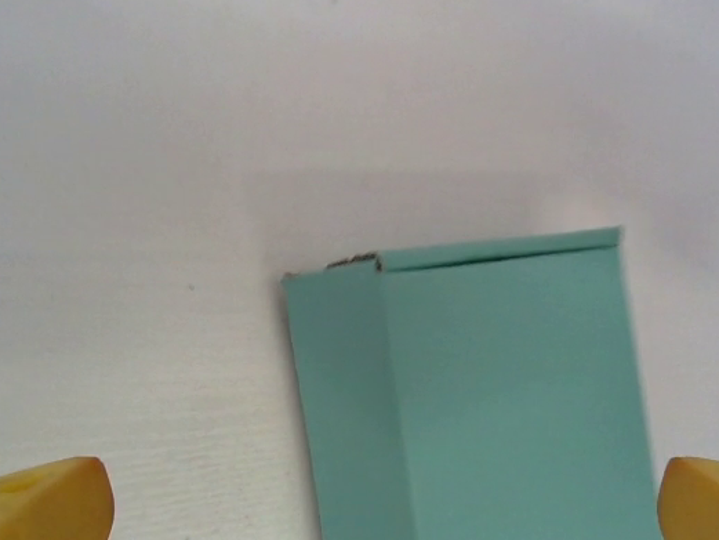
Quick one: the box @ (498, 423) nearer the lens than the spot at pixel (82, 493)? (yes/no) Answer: No
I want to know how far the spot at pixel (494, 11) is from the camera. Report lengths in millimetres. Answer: 230 mm
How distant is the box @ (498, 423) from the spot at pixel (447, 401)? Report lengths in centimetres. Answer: 1.9 cm
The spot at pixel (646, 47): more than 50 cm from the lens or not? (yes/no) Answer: No
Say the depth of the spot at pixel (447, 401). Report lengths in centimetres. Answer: 14.4 cm
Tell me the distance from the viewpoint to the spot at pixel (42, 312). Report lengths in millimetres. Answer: 143 mm
